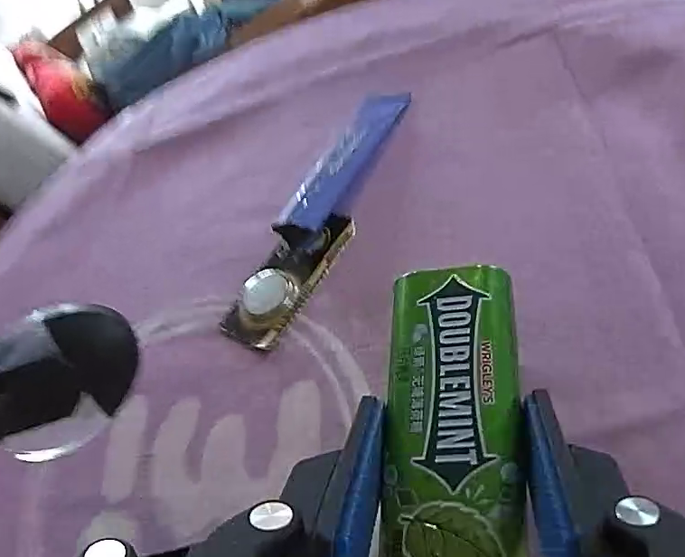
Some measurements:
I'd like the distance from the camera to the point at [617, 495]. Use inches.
3.0
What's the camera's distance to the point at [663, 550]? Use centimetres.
5.9
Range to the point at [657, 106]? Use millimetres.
175
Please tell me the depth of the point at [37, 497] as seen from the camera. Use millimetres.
176
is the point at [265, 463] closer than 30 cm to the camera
yes
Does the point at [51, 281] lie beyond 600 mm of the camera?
no
